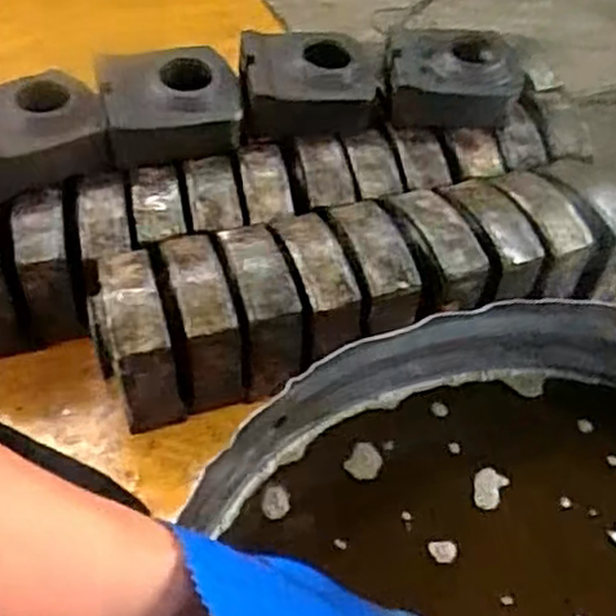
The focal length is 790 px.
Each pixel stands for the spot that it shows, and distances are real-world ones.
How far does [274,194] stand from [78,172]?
26.3 centimetres

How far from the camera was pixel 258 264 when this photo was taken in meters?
0.96

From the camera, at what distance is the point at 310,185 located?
1.07 meters

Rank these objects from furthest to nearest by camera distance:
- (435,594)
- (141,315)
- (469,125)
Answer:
(469,125), (141,315), (435,594)

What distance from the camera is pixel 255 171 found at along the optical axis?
3.515 feet

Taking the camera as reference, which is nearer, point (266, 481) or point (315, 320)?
point (266, 481)

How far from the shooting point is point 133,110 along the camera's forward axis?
1.01 metres

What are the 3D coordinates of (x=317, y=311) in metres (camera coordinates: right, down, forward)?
(0.011, 0.004, 0.939)

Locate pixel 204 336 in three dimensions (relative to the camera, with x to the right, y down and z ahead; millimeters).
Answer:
(-120, 33, 916)

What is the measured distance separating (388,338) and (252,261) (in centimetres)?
41.0

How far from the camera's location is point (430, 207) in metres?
1.03

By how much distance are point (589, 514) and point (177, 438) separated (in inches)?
22.60

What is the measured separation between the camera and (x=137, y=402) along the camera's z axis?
99.1 cm

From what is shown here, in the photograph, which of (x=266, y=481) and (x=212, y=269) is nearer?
(x=266, y=481)

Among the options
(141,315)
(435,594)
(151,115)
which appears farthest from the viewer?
(151,115)

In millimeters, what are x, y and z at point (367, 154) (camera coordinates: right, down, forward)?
(84, -217, 1100)

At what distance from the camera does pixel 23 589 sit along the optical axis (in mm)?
316

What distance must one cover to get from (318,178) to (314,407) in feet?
1.75

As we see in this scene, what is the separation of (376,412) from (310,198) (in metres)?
0.49

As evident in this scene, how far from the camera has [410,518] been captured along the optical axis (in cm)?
58.3

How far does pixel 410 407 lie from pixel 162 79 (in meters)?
0.64

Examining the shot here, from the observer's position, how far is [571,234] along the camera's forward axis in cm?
101.5

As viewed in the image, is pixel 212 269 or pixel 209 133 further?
pixel 209 133
